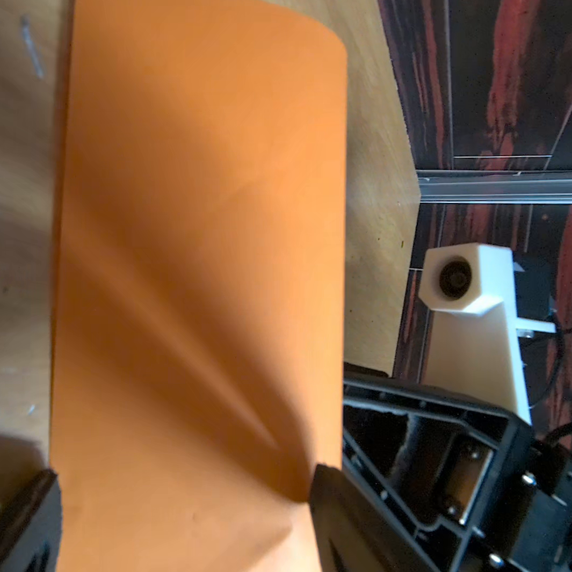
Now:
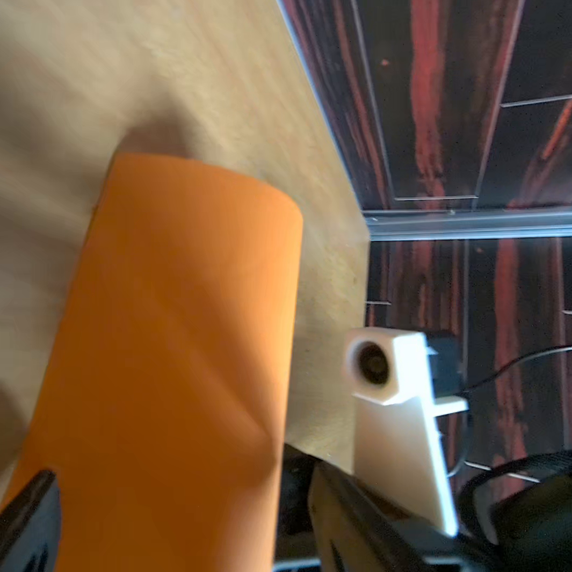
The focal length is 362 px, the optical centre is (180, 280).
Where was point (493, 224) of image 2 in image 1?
[565, 188]
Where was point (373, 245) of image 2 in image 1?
[422, 207]
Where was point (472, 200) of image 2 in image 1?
[545, 160]
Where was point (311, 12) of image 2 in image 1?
out of view
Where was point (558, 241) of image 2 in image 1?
out of view
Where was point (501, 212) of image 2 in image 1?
out of view
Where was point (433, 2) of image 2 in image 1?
out of view
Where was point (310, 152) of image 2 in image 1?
[372, 93]
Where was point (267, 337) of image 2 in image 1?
moved
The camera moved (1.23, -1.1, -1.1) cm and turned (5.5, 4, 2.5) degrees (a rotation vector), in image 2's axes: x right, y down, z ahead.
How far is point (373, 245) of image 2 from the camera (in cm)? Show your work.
Same point in image 1: (422, 207)
Lens distortion: small
Corrected for the turn = (422, 207) rotated by (-5.5, -4, -2.5) degrees = (381, 236)
Parallax in y = 236 - 245 = -9 px, too small to triangulate
Depth ≈ 68.0 cm
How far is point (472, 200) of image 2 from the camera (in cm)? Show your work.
Same point in image 1: (545, 160)
Lens distortion: small, but non-square pixels can throw off triangulation
Depth ≈ 56.2 cm
